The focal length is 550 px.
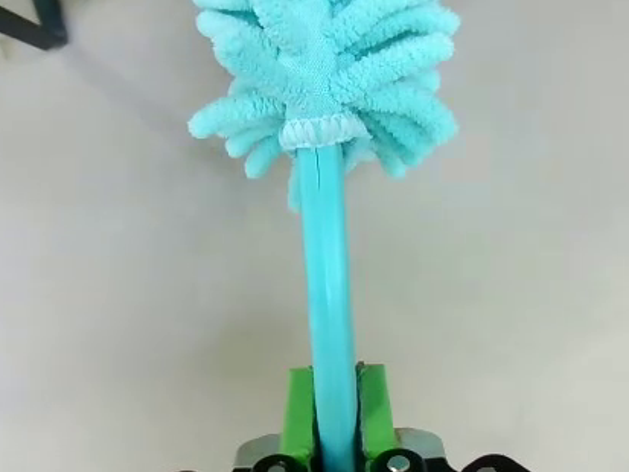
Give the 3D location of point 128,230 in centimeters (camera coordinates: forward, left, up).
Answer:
(24.3, 8.5, 0.3)

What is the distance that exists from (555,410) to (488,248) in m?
0.097

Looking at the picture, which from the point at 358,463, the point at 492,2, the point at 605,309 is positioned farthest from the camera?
the point at 605,309

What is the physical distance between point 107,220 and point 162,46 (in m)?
0.083

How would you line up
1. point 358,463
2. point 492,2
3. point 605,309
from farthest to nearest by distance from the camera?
point 605,309 > point 492,2 > point 358,463

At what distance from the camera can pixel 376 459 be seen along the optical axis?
10.4 cm

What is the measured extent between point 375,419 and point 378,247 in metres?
0.134

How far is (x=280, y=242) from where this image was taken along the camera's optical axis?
246mm

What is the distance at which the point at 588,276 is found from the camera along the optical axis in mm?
252

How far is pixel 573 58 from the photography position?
238 millimetres

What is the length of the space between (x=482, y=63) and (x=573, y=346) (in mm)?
147

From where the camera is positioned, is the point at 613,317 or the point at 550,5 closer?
the point at 550,5

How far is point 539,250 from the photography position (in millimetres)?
250

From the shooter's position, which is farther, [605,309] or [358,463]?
[605,309]

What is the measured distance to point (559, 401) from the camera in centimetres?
26.1

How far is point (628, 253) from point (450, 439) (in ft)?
0.431

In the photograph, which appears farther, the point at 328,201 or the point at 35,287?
the point at 35,287

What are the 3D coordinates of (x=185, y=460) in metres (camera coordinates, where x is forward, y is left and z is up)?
(0.259, 0.065, -0.114)

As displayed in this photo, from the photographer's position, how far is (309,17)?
108 mm

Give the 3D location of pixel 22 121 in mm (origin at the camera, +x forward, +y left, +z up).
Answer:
(235, 139, 55)

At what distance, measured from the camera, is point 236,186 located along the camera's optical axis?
0.242 meters

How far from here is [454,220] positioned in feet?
0.809

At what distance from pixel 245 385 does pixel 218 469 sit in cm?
5.0
